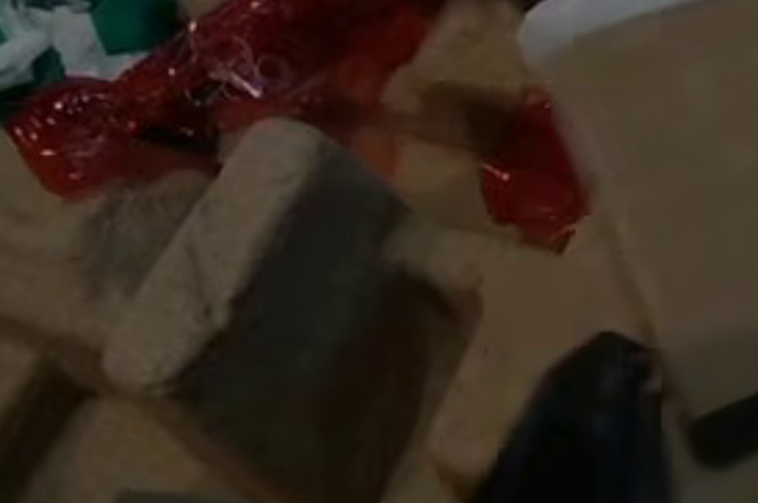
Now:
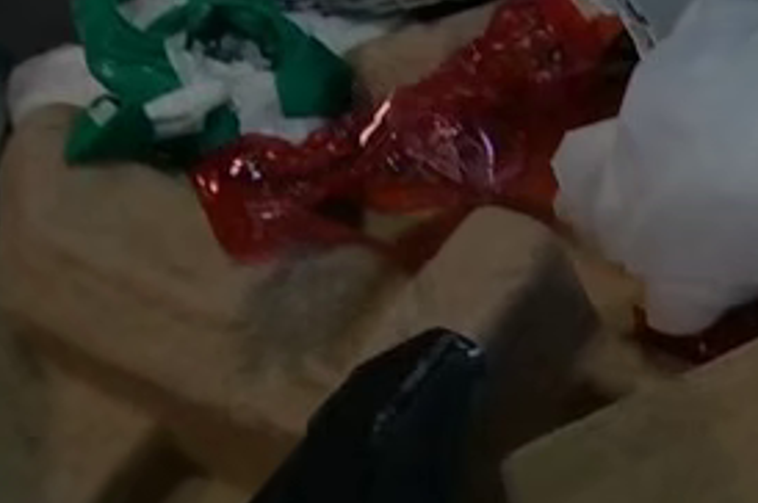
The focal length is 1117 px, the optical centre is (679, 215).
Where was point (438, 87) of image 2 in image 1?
[238, 7]
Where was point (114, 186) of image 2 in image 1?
out of view
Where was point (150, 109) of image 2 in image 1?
out of view
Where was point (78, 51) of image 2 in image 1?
out of view
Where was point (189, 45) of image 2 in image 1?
out of view
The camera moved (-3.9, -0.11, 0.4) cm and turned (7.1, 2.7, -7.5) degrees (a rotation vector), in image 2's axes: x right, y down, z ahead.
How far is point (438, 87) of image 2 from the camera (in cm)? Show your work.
Same point in image 1: (238, 7)
Lens distortion: small
With the camera's turn undone = (238, 7) rotated by (-7.1, -2.7, 7.5) degrees = (207, 86)
Parallax in x = 207 - 438 = -231 px
Pixels from centre = 207 - 679 = -472 px
Depth = (focal length × move right - pixels from centre × move ahead) / parallax = (1117 × (-3.9) - (-472) × 0.4) / (-231) = (-4356.3 - (-188.8)) / (-231) = -4167.5 / (-231) = 18.0 cm
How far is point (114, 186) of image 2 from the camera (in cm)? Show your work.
Same point in image 1: out of view, so can't triangulate
Estimated depth ≈ 17.8 cm
